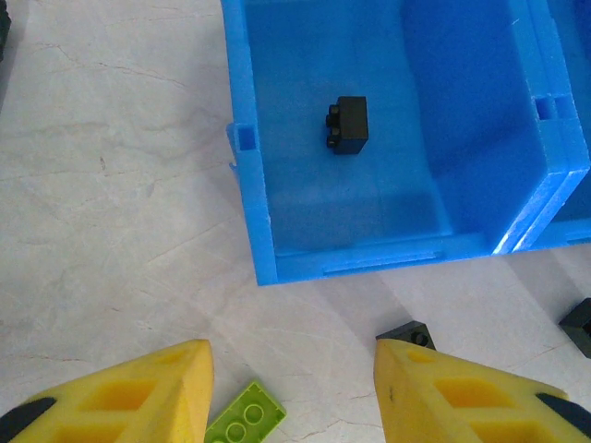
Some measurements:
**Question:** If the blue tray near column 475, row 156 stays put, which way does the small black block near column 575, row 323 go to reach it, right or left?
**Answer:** left

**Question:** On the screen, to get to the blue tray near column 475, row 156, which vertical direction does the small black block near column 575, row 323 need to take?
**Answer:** up

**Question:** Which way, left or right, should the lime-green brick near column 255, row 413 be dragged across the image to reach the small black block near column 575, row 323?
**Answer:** right

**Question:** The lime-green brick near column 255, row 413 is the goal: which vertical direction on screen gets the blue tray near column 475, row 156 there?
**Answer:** down

